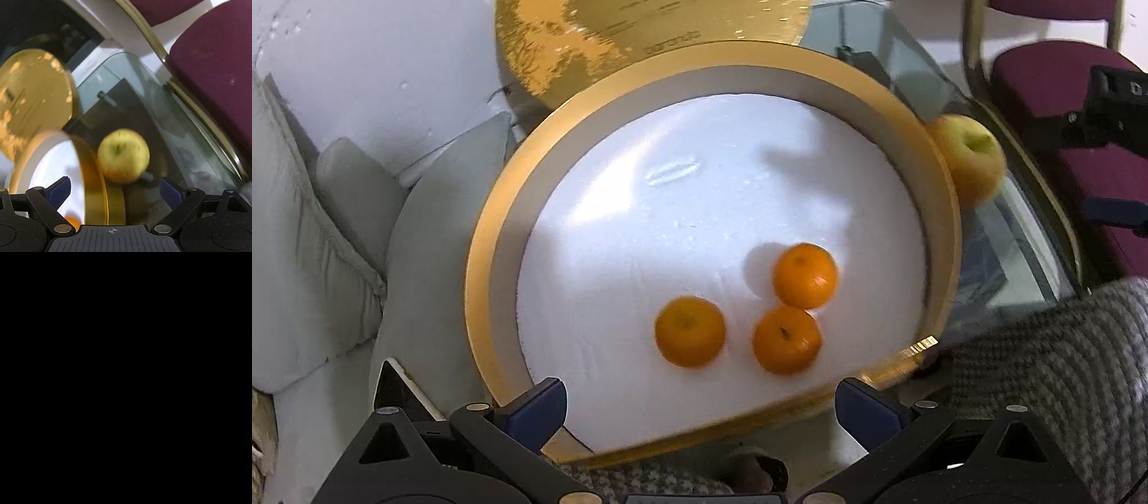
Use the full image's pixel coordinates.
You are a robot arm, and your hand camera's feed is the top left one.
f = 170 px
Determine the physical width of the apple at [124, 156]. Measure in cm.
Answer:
7.8
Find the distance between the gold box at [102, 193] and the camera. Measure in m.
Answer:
0.236
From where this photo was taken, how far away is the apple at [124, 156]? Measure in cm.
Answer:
22.9
